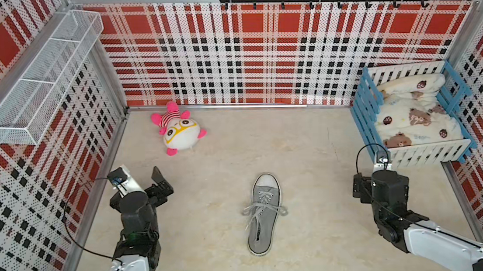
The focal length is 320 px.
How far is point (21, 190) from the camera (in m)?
0.754
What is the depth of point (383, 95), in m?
1.095
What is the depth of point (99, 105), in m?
1.129
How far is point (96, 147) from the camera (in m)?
1.105
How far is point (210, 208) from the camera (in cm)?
97.3
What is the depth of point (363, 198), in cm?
83.5
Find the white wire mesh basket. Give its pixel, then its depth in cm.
(17, 121), 69.0 cm
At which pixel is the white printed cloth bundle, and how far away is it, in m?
(410, 112), 1.059 m
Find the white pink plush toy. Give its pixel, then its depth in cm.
(178, 131), 106.4 cm
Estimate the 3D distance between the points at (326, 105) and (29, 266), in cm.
105.5
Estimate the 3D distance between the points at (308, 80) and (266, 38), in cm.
24.7
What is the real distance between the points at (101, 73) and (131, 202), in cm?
63.2
